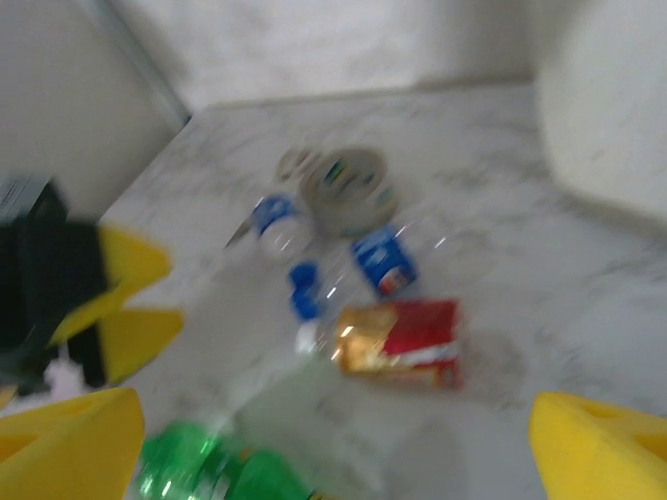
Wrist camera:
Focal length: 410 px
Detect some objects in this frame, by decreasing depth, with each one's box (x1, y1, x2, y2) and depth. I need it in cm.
- roll of tape: [300, 148, 398, 239], 47.9 cm
- clear plastic bottle: [292, 204, 492, 354], 39.6 cm
- green plastic bottle: [135, 422, 330, 500], 28.5 cm
- clear plastic bottle: [134, 422, 242, 500], 28.5 cm
- white container: [528, 0, 667, 224], 24.7 cm

